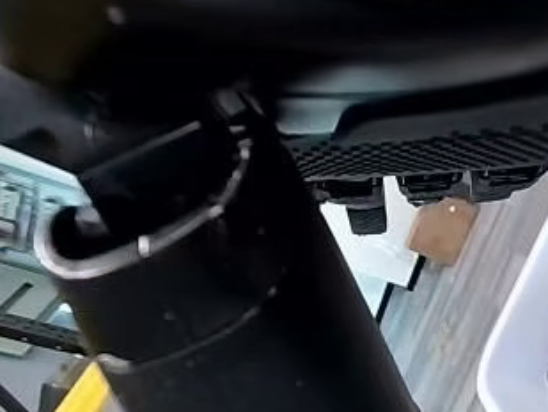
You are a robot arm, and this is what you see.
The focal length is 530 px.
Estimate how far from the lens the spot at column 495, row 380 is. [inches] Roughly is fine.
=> It's roughly 23 in from the lens.
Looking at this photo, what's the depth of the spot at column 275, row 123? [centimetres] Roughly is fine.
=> The camera is 7 cm from the spot at column 275, row 123.
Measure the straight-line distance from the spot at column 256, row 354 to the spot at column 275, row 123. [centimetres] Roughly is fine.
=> Roughly 3 cm.
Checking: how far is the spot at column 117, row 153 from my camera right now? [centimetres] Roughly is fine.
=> The camera is 6 cm from the spot at column 117, row 153.
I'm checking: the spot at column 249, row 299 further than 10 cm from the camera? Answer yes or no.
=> No.
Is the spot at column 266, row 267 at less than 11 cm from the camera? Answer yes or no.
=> Yes.
